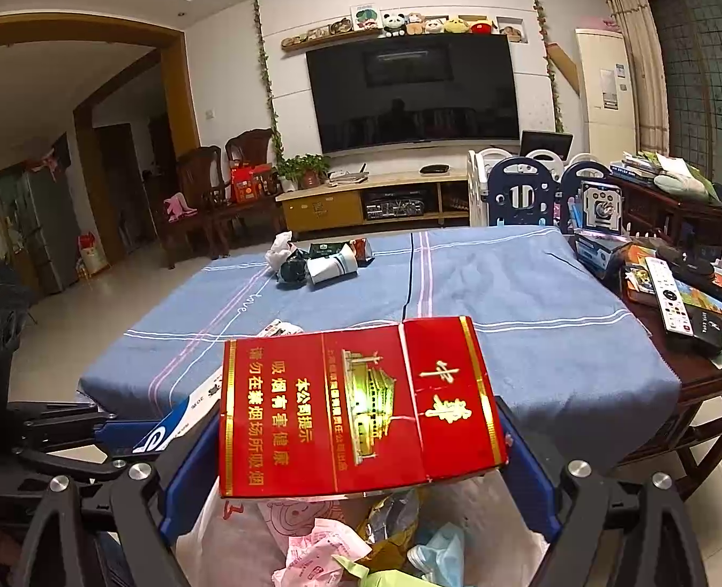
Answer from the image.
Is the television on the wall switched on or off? The television appears to be switched off, as its screen is dark.
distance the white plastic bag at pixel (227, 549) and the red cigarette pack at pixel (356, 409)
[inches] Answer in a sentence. I get 9.7 in.
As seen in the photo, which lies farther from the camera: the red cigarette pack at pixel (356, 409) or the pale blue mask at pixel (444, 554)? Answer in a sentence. The pale blue mask is more distant.
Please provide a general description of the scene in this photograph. The photograph shows a living room in which a robotic gripper holds a red and gold pack with Chinese lettering above a bag of discarded items. Behind it stands a table covered with a blue cloth, with a few pieces of litter on it. Further back are a wall-mounted television, a low wooden cabinet, chairs and potted plants.
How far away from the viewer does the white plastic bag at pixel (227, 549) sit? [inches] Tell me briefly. Somewhere near 8.1 in.
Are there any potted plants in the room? Yes, there are.
